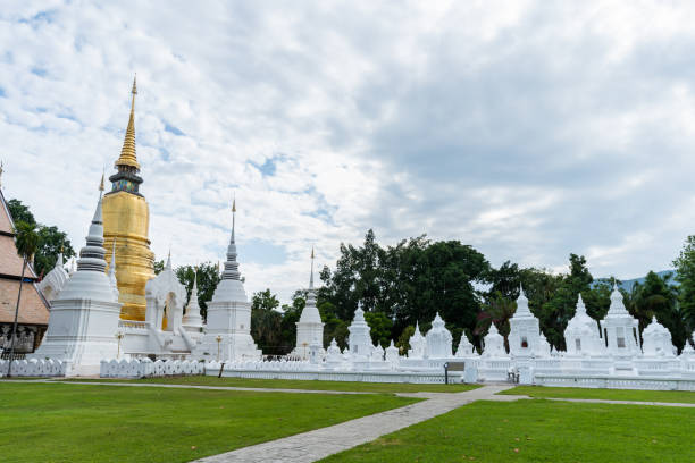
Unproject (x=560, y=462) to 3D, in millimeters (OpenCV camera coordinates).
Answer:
(3157, 3426, 7320)

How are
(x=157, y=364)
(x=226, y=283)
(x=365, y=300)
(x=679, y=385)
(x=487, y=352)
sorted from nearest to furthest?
1. (x=679, y=385)
2. (x=157, y=364)
3. (x=487, y=352)
4. (x=226, y=283)
5. (x=365, y=300)

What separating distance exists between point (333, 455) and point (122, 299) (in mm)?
39930

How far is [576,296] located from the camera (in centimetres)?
4997

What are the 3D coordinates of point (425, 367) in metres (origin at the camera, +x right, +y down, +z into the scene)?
(5.02, 8.76, 31.86)

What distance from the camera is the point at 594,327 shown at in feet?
111

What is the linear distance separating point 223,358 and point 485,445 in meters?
32.3

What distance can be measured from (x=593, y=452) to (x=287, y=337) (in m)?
47.6

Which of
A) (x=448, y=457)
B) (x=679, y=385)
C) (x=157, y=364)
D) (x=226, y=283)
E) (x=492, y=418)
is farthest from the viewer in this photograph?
(x=226, y=283)

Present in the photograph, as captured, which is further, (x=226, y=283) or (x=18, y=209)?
(x=18, y=209)

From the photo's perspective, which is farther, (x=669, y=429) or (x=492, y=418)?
(x=492, y=418)

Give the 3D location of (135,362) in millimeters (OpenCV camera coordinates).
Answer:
(-11674, 7230, 27219)

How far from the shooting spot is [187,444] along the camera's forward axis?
873 centimetres

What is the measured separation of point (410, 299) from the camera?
63.5 m

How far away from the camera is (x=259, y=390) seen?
20.0m

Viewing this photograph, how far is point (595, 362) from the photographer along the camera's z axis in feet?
94.8

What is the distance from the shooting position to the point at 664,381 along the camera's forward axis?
20.3 m

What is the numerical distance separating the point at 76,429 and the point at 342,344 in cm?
4238

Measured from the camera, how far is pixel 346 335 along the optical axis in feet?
170

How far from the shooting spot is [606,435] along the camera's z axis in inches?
372

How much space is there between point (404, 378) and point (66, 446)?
17.9 m

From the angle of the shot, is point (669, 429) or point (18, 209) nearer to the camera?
point (669, 429)

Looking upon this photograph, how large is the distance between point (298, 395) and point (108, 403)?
6.21 metres
